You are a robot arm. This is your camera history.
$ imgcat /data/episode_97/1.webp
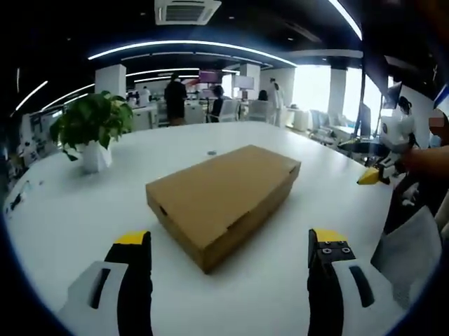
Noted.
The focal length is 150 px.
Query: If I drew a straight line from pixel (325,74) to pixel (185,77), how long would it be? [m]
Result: 5.59 m
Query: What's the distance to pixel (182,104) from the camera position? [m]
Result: 2.57 m
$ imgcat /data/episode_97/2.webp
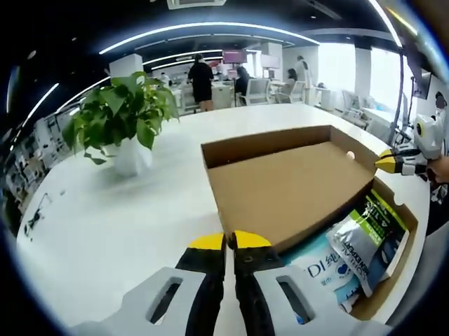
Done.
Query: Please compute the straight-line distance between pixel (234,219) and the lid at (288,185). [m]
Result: 0.09 m
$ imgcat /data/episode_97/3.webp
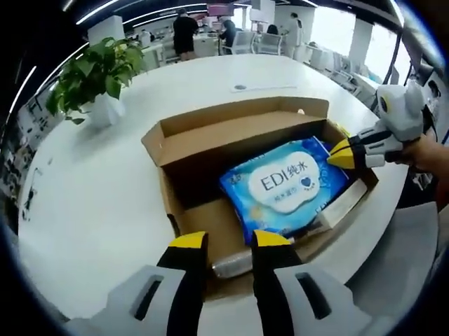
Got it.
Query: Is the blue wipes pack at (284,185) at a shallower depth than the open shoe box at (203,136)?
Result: Yes
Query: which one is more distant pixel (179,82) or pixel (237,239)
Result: Pixel (179,82)
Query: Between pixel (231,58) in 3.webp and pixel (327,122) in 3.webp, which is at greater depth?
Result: Pixel (231,58) in 3.webp
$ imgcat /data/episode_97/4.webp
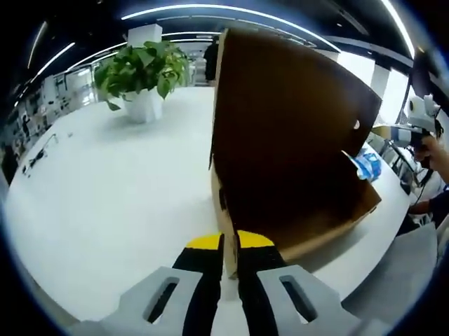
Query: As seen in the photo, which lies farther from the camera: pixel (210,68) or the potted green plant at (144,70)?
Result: Pixel (210,68)
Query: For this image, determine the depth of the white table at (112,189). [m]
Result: 0.24 m
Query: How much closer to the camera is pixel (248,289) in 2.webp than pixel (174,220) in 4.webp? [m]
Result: 0.16 m
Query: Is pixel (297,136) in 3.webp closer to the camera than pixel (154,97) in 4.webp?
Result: Yes
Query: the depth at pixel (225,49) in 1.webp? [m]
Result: 3.88 m
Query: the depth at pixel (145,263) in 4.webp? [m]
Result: 0.15 m
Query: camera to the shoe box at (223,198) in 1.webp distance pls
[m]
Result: 0.21 m
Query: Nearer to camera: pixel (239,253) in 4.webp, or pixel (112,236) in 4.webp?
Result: Pixel (239,253) in 4.webp
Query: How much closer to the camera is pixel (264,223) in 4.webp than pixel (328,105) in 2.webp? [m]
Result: 3.33 m
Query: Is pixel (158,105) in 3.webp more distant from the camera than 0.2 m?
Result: Yes
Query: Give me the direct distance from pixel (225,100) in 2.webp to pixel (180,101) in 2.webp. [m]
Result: 0.95 m
